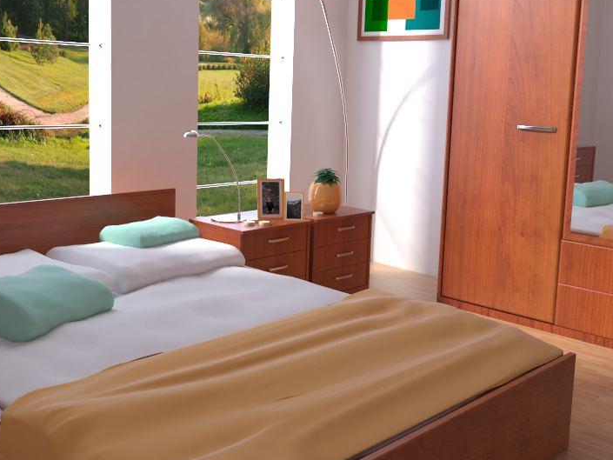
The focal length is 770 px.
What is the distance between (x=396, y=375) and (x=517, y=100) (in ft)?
6.15

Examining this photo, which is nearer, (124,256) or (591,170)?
(124,256)

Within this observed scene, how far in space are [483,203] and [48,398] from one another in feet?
7.82

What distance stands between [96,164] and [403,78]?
5.95ft

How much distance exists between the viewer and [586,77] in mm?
3205

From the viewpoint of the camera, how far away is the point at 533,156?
135 inches

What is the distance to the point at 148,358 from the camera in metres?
2.04

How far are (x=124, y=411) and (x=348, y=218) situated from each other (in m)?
2.27

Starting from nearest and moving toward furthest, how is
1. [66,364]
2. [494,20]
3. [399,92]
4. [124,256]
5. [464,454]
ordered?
[464,454], [66,364], [124,256], [494,20], [399,92]

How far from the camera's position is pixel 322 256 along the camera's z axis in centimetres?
375

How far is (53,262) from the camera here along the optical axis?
285 centimetres

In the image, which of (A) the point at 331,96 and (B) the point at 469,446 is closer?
(B) the point at 469,446

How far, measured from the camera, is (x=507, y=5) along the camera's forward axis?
11.2 ft

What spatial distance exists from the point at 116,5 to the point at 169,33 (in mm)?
317

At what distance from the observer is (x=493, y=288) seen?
12.0ft

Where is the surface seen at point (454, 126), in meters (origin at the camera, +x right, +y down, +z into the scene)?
(0.71, -0.50, 3.68)

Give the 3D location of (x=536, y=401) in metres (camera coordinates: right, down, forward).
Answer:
(0.64, 0.47, 2.16)

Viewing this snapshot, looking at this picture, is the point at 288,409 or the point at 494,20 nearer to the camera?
the point at 288,409

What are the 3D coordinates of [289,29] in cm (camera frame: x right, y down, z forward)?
(-10, -115, 436)

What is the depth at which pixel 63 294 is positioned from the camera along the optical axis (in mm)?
2382

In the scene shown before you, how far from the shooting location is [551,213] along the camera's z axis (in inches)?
134

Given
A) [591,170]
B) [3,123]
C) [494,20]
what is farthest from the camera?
[3,123]

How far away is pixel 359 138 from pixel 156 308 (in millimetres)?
2448
